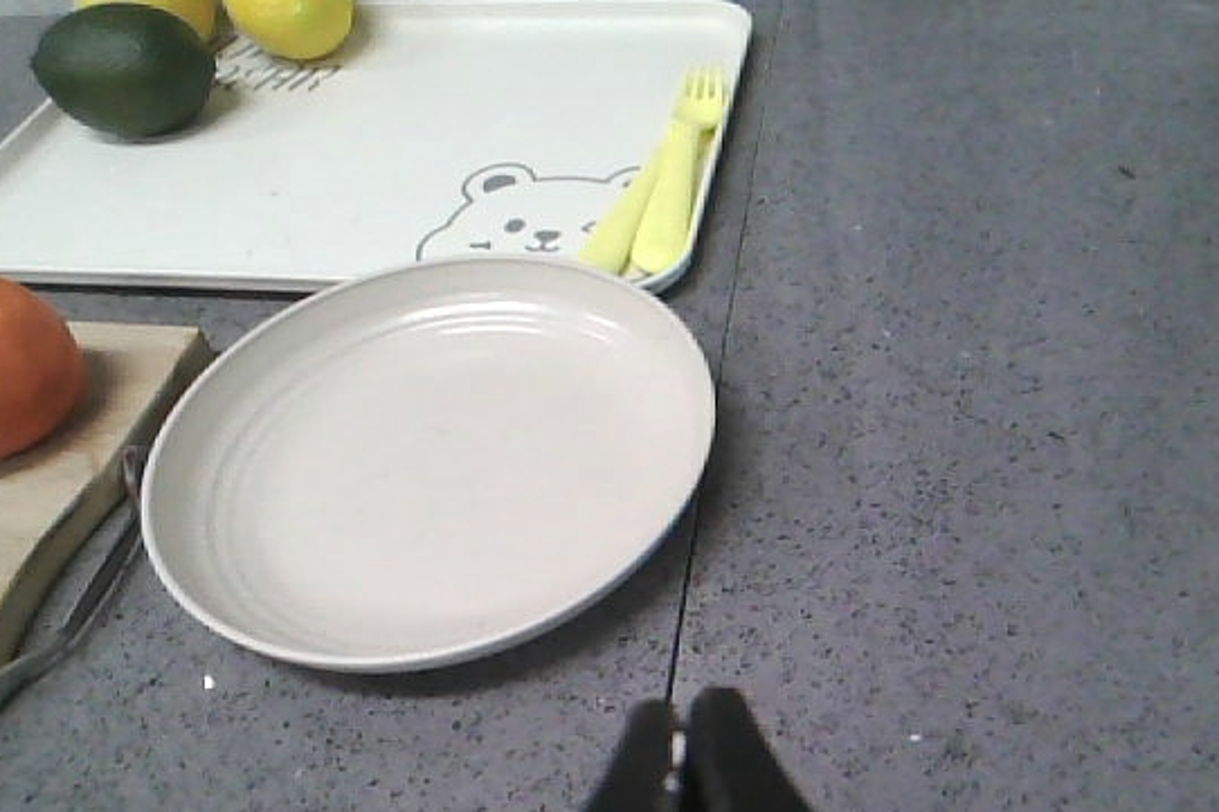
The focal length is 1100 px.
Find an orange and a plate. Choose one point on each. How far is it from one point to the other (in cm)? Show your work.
Orange: pixel (23, 356), depth ~ 39.2 cm
Plate: pixel (432, 457), depth ~ 41.3 cm
Difference across the image ~ 14.2 cm
Depth difference = 41.3 - 39.2 = 2.1 cm
Total distance = sqrt(difference across the image**2 + depth difference**2) = sqrt(14.2**2 + 2.1**2) = 14.4 cm
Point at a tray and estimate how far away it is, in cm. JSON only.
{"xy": [473, 124], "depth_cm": 57.5}
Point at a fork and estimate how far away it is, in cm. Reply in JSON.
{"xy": [664, 232], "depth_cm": 47.8}
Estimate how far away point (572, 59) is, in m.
0.61
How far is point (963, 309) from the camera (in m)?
0.45
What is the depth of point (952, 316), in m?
0.44
